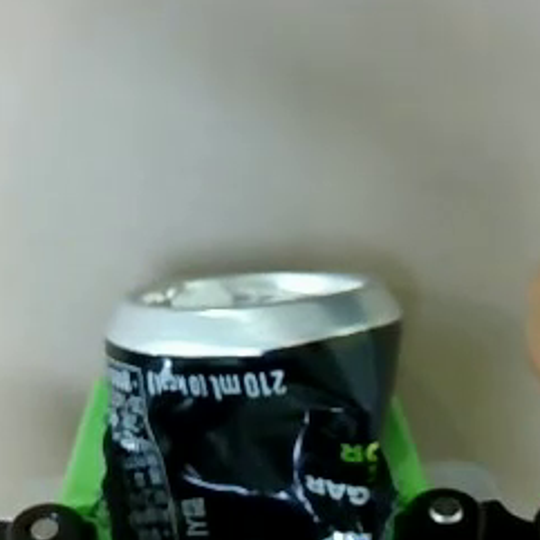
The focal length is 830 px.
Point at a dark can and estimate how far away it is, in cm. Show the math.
Location: (249, 482)
Edge pixels: (110, 483), (390, 483)
Apparent size = 390 - 110 = 280 px
Physical size ~ 4.2 cm
Distance = focal length * physical size / apparent size = 830 * 4.2 / 280 = 12.4 cm
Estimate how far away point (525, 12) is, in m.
0.15
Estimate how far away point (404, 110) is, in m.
0.16
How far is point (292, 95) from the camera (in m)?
0.16
